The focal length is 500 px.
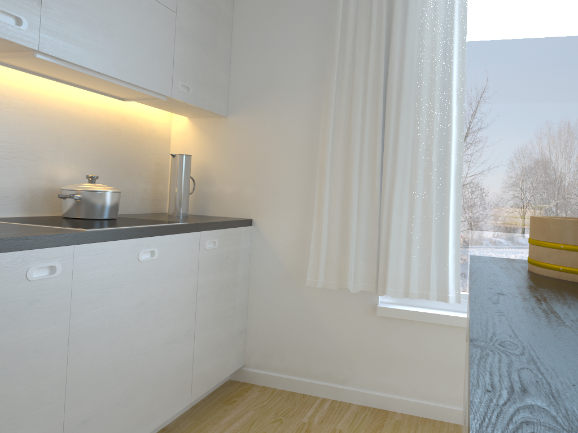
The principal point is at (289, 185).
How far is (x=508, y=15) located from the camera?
2.58 m

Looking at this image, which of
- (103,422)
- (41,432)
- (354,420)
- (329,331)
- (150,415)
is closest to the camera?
(41,432)

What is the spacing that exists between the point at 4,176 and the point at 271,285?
149cm

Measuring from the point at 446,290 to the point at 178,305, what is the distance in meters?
1.28

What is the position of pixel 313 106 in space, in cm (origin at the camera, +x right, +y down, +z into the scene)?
(14, -44, 282)

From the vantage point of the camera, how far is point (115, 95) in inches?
95.3

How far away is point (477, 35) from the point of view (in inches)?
103

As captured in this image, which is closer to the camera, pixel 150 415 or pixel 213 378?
pixel 150 415

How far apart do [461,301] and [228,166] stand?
150 cm

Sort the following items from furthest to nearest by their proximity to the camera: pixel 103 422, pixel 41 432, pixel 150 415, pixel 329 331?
pixel 329 331 > pixel 150 415 > pixel 103 422 > pixel 41 432

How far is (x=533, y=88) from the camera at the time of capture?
2.53 meters

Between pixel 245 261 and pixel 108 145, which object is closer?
pixel 108 145

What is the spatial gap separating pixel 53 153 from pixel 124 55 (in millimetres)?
572

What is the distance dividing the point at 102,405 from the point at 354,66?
1965 millimetres

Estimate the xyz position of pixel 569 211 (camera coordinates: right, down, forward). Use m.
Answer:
(1.38, 0.13, 2.46)

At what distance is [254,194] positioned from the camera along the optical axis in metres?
2.93

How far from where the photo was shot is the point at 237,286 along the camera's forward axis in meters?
2.78

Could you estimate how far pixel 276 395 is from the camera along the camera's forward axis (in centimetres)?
274

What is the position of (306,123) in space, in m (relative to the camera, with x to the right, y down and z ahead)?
(0.10, -0.35, 2.84)

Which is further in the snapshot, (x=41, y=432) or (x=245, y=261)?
(x=245, y=261)

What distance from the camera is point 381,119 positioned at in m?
2.61

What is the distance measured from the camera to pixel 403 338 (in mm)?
2613

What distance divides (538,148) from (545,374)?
2.29 m
